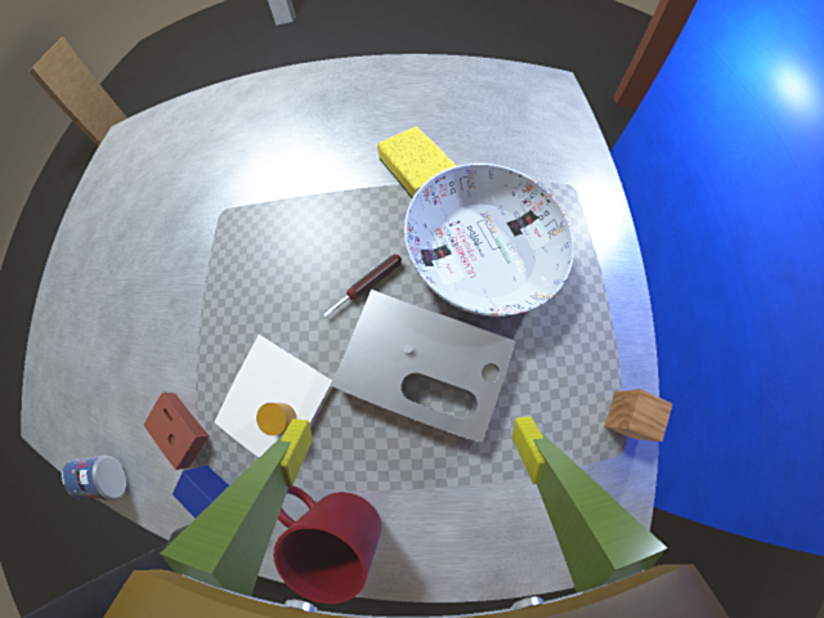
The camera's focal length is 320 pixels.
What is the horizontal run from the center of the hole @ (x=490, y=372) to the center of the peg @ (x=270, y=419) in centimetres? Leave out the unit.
22
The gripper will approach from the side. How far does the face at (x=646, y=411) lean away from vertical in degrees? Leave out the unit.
90
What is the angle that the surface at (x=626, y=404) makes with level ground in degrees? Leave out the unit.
90
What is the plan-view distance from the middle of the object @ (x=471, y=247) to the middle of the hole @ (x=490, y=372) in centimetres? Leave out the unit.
15
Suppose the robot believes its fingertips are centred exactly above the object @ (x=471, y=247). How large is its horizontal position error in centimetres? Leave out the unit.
20
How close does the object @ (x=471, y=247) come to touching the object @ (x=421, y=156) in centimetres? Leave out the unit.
1
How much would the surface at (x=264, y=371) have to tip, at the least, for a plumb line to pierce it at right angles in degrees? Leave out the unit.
0
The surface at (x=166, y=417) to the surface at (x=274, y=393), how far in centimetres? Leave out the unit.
16
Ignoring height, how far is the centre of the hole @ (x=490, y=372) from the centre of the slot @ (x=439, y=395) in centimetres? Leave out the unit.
5
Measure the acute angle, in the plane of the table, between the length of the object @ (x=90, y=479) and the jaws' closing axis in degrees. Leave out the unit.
17
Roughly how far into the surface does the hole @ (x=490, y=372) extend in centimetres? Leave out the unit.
1
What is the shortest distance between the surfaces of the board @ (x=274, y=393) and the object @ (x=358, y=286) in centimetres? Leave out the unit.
6
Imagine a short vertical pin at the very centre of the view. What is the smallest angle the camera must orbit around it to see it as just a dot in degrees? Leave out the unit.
16
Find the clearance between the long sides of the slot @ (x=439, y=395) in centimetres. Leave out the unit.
3
